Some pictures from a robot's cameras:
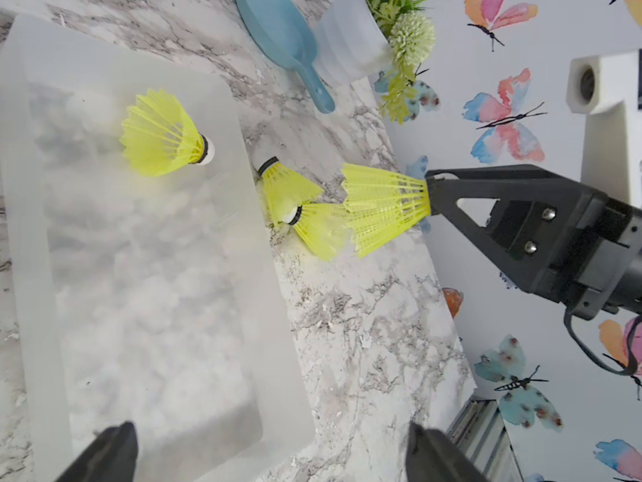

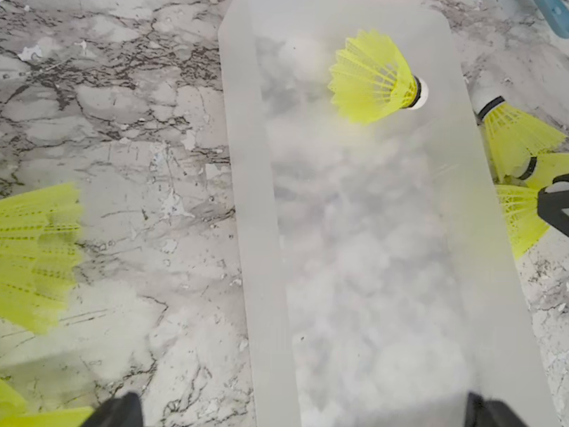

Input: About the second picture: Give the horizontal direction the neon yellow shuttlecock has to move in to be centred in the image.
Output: left
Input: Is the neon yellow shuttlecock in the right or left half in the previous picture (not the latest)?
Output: left
